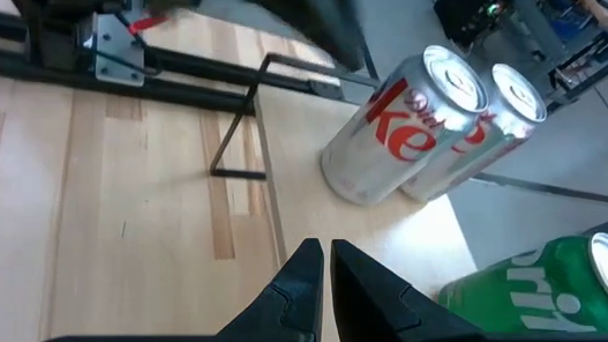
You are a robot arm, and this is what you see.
How long is the silver-and-red can located at (417, 117) in actual size?
=> About 5.2 in
Determine whether the silver-and-red can located at (417, 117) is narrower than 1.2 in.
=> No
I'd like to know the distance between the silver-and-red can located at (417, 117) and the lid located at (455, 77).
=> About 1.4 in
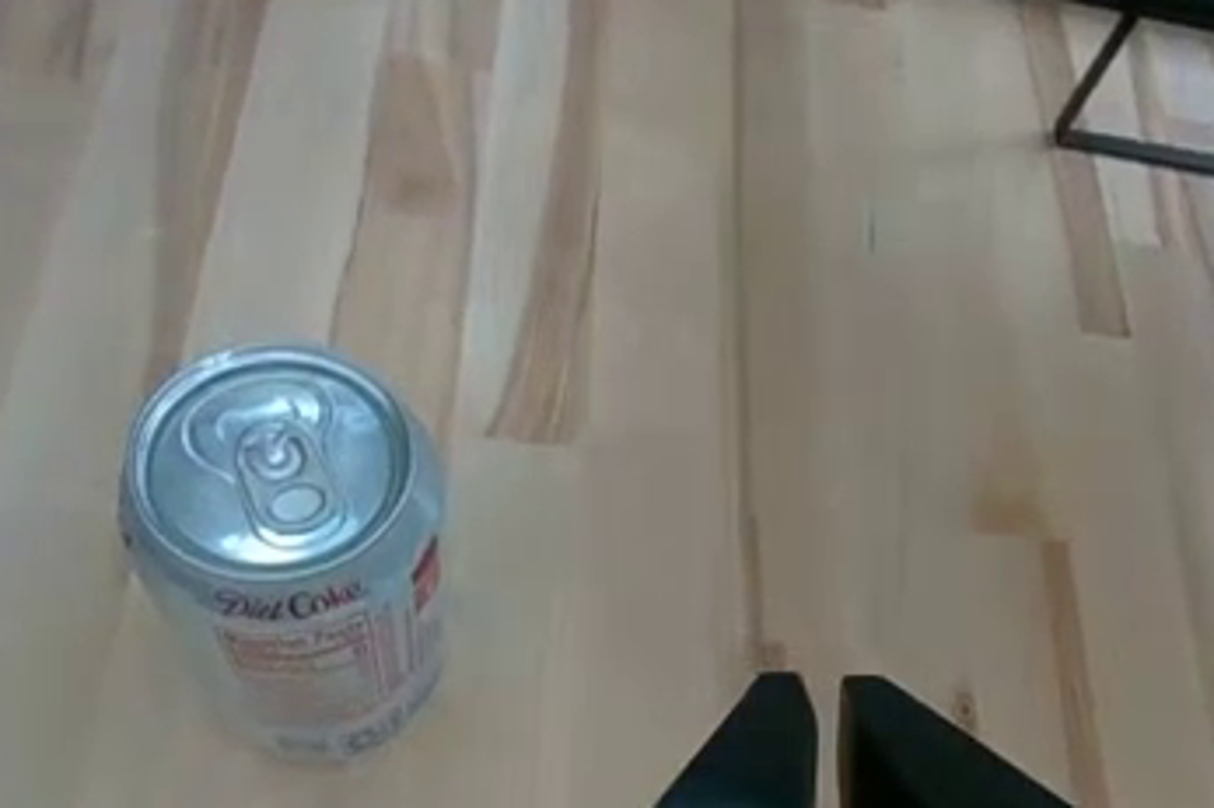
Determine whether the silver Diet Coke can located at (281, 473) is narrower than 5.4 in.
=> Yes
